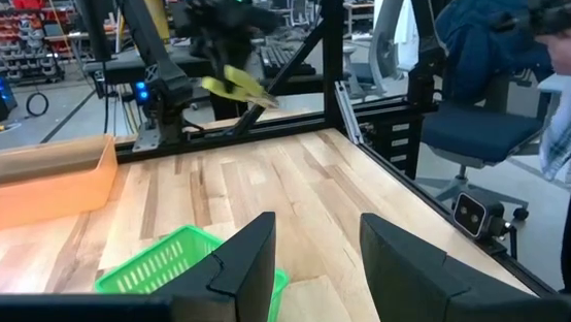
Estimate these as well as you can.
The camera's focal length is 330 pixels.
**Question:** how far away is pixel (x=435, y=120) from the camera in this shot
[m] Roughly is fine.
**Answer:** 1.6 m

**Question:** how far away is pixel (x=467, y=54) from the camera in this shot
[m] Roughly is fine.
**Answer:** 1.6 m

**Question:** how far away is pixel (x=123, y=271) from the camera in this shot
[m] Roughly is fine.
**Answer:** 0.3 m

**Question:** how far away is pixel (x=529, y=99) from the camera in this shot
[m] Roughly is fine.
**Answer:** 1.5 m

**Question:** how far away is pixel (x=3, y=58) from the camera in this shot
[m] Roughly is fine.
**Answer:** 4.0 m

**Question:** Okay, pixel (x=73, y=303) versus pixel (x=412, y=276): which one's closer to the camera?
**Answer:** pixel (x=73, y=303)

